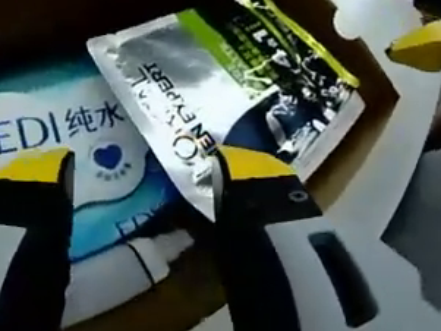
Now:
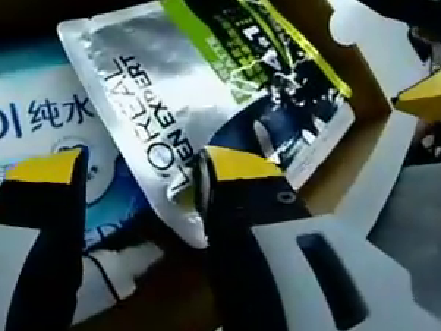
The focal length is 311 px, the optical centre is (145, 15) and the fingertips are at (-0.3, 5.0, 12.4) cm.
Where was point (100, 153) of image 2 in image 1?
[131, 150]
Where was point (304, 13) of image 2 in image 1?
[309, 13]
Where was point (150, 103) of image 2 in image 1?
[173, 103]
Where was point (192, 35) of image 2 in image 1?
[207, 43]
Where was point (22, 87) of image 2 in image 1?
[59, 97]
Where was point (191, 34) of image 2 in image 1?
[205, 41]
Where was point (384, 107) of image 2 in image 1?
[392, 93]
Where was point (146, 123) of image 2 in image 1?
[170, 120]
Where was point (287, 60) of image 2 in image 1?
[296, 58]
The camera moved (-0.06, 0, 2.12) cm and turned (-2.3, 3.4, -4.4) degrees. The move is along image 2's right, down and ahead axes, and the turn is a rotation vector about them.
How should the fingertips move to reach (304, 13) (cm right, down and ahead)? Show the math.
Match in image 1: (309, 13)
Lens distortion: too large to triangulate
Depth ≈ 21.8 cm
Right of the camera ≈ 12.3 cm
Down from the camera ≈ -0.1 cm
From the fingertips = (right, down, depth) - fingertips = (12.3, -0.1, 21.8) - (-0.3, 5.0, 12.4) = (12.6, -5.1, 9.4) cm
Between the fingers? no
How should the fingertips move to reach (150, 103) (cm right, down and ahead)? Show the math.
Match in image 1: (173, 103)
Lens distortion: small
With the camera's turn undone = (173, 103) rotated by (2.3, -3.4, 4.4) degrees = (148, 91)
Shift in y = 91 - 103 = -12 px
Pixels from centre = 91 - 15 = 76 px
Depth = (focal length · move down - pixels from centre · move ahead) / shift = (311 · 0 - 76 · 2.12) / (-12) = (0 - 161.12) / (-12) = -161.12 / (-12) = 13.4 cm
Right of the camera = (x - centre x) · depth / focal length = (150 - 145) · 13.4 / 311 = 0.2 cm
Down from the camera = (y - centre y) · depth / focal length = (103 - 15) · 13.4 / 311 = 3.8 cm
From the fingertips = (right, down, depth) - fingertips = (0.2, 3.8, 13.4) - (-0.3, 5.0, 12.4) = (0.5, -1.2, 1.0) cm
Between the fingers? maybe
